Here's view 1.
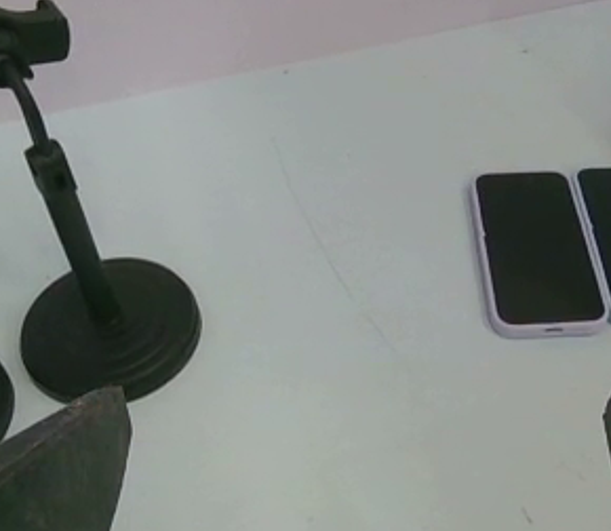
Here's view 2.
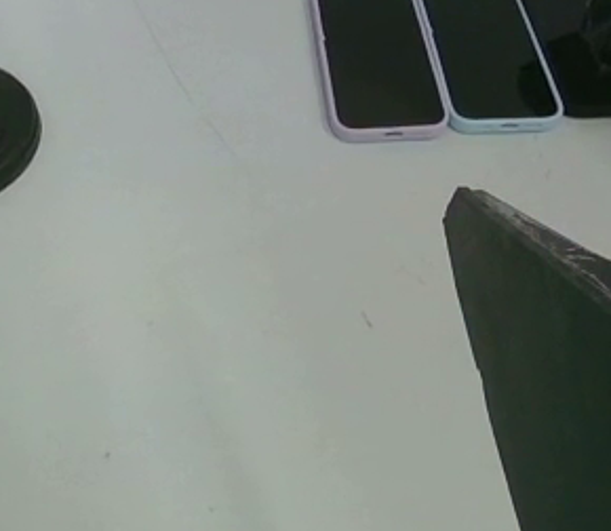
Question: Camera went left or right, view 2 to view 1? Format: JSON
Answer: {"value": "left"}

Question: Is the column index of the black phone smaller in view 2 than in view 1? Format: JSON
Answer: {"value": "yes"}

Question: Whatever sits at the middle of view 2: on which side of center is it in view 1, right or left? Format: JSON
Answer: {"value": "right"}

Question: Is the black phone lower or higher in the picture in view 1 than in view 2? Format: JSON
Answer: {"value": "lower"}

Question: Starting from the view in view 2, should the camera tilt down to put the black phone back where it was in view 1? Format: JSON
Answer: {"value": "no"}

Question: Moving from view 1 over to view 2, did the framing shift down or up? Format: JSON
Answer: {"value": "down"}

